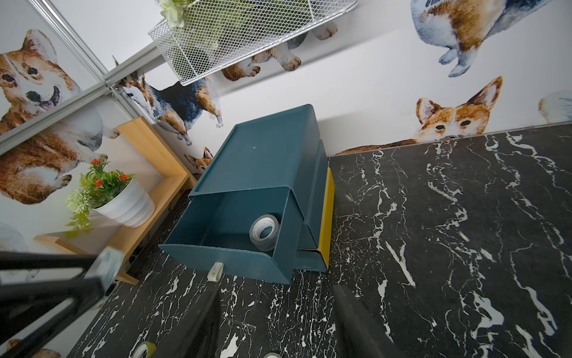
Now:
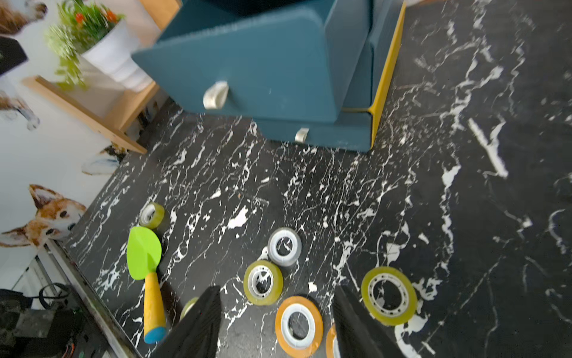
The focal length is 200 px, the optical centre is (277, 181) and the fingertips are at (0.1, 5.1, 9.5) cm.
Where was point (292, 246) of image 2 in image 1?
out of view
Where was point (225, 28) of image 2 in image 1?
[223, 250]
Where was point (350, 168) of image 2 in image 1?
[316, 287]
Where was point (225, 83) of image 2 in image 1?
[221, 263]
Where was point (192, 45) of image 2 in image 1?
[201, 249]
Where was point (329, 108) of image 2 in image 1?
[284, 281]
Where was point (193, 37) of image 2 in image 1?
[202, 246]
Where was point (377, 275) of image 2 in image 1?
out of view
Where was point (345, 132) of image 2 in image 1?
[305, 260]
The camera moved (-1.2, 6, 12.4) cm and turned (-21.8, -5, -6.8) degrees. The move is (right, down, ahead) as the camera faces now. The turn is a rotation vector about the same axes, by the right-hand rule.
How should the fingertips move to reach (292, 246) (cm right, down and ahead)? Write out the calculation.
In image 1: out of view, so can't triangulate
Depth by eye ≈ 27.2 cm
Right of the camera ≈ 2.0 cm
Down from the camera ≈ 8.3 cm
Offset = (right, down, depth) - fingertips = (2.0, 8.3, 27.2) - (0.1, 5.1, 9.5) = (1.9, 3.2, 17.7) cm
Is that point where the fingertips would close? no
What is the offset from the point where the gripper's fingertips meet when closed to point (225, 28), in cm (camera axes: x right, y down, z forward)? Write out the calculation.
In image 1: (223, 250)
Lens distortion: small, but non-square pixels can throw off triangulation
Depth by eye ≈ 11.6 cm
Right of the camera ≈ -3.0 cm
Down from the camera ≈ -8.3 cm
Offset = (right, down, depth) - fingertips = (-3.0, -8.3, 11.6) - (0.1, 5.1, 9.5) = (-3.1, -13.4, 2.1) cm
Is that point where the fingertips would close? no
